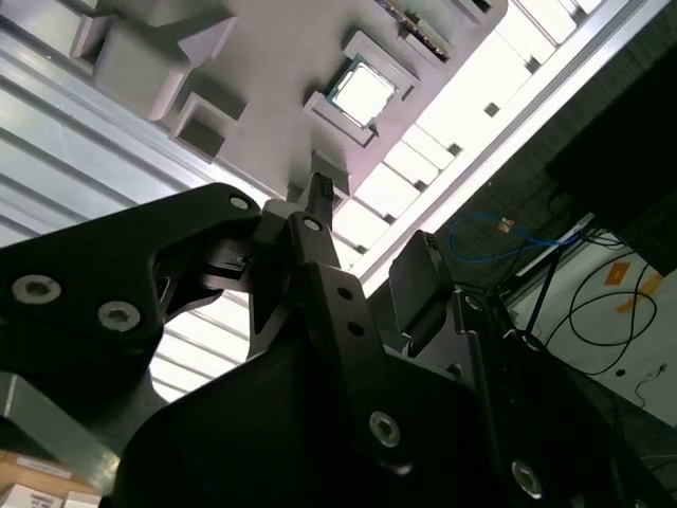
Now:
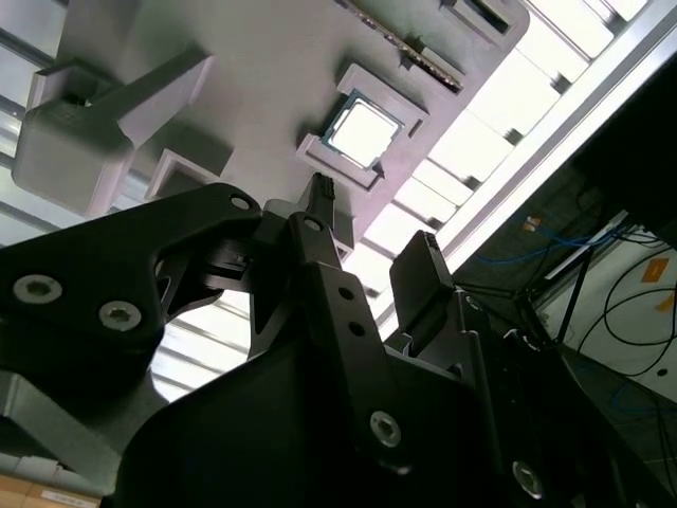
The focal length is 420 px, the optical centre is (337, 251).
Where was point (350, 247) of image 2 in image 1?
[345, 196]
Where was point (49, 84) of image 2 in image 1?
[94, 25]
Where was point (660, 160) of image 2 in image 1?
[624, 168]
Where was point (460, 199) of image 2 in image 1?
[443, 163]
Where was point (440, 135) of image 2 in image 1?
[428, 103]
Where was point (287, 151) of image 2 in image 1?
[295, 107]
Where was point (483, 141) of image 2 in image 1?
[466, 111]
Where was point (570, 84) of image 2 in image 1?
[540, 65]
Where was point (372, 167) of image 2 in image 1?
[369, 126]
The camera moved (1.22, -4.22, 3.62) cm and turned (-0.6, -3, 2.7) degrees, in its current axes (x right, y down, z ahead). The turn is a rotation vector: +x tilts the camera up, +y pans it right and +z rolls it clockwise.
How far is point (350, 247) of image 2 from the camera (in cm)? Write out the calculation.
In image 1: (345, 196)
Lens distortion: small
Corrected for the turn = (345, 196) rotated by (0.6, 3, -2.7) degrees = (364, 191)
Parallax in y = 191 - 247 = -56 px
Pixels from centre = 191 - 251 = -60 px
Depth = (focal length × move down - pixels from centre × move ahead) / parallax = (420 × (-4.22) - (-60) × 3.62) / (-56) = (-1772.4 - (-217.2)) / (-56) = -1555.2 / (-56) = 27.8 cm
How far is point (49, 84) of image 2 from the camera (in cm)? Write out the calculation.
In image 1: (94, 25)
Lens distortion: small
Corrected for the turn = (94, 25) rotated by (0.6, 3, -2.7) degrees = (111, 37)
Parallax in x = 111 - 49 = 62 px
Pixels from centre = 111 - 337 = -226 px
Depth = (focal length × move right - pixels from centre × move ahead) / parallax = (420 × 1.22 - (-226) × 3.62) / 62 = (512.4 - (-818.12)) / 62 = 1330.52 / 62 = 21.5 cm
